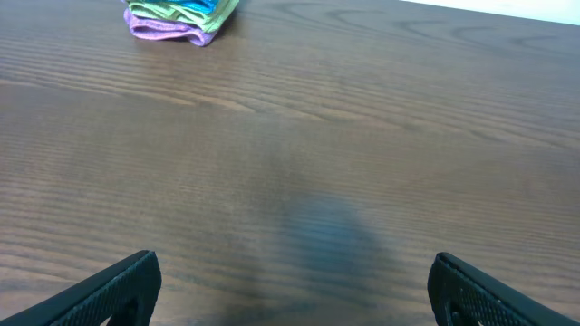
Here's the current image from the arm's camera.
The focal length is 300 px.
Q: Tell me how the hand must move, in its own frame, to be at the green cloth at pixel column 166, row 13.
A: 0.147m left / 0.080m up / 0.312m forward
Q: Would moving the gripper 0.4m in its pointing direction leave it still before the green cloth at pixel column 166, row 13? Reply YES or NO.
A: NO
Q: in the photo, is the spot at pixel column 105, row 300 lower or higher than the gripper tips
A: lower
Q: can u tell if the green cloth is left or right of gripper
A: left
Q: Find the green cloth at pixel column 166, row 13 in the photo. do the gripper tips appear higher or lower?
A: lower
